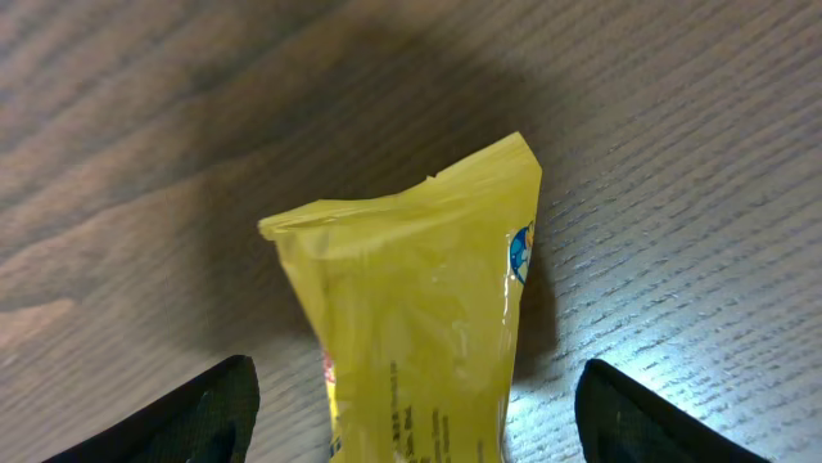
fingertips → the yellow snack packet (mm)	28
